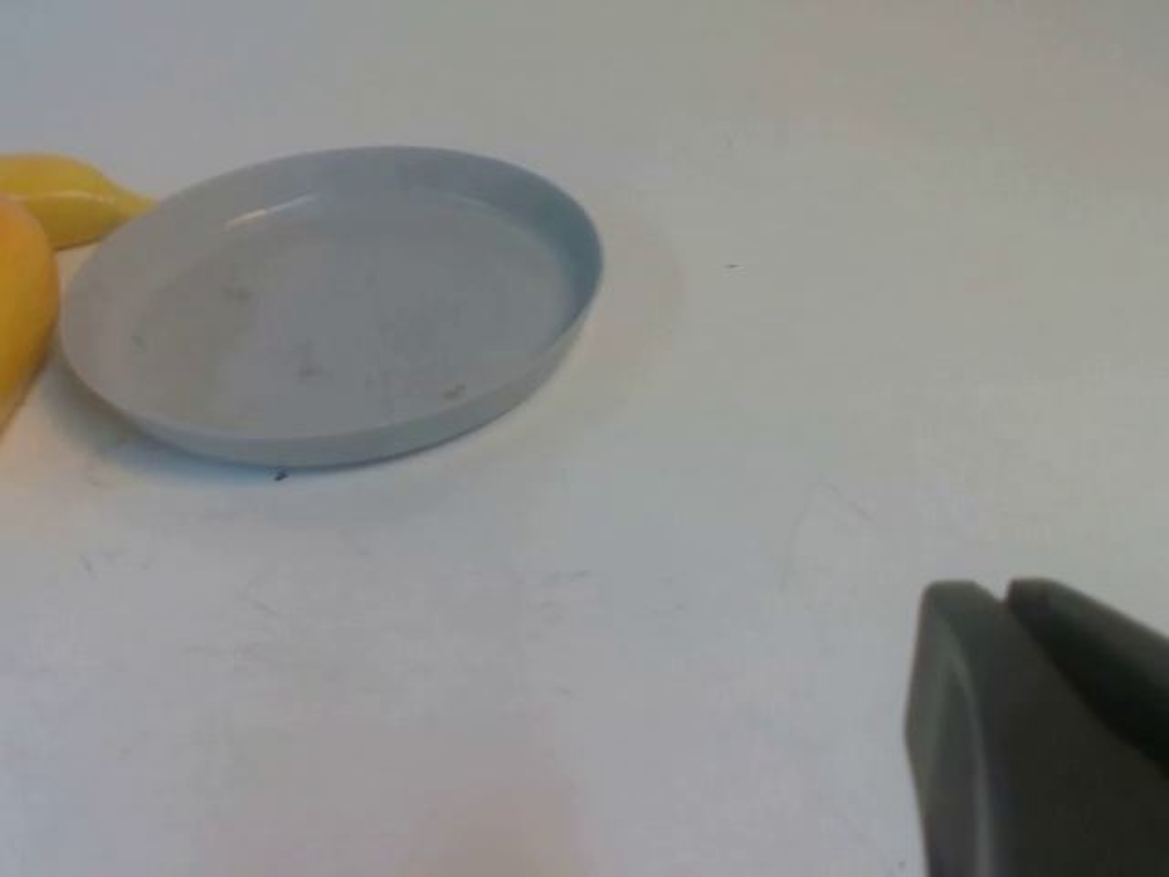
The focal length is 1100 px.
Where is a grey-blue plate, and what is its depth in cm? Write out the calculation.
Position in the image: (331, 300)
Endpoints: (60, 345), (601, 273)
Size in the image = √((601 − 60)² + (345 − 273)²) = 546 px
Physical size ≈ 19.1 cm
Depth = focal length × physical size / size in the image = 1100 × 19.1 / 546 = 38.5 cm
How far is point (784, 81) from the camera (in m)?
0.577
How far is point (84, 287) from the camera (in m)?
0.405
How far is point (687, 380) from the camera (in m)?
0.386
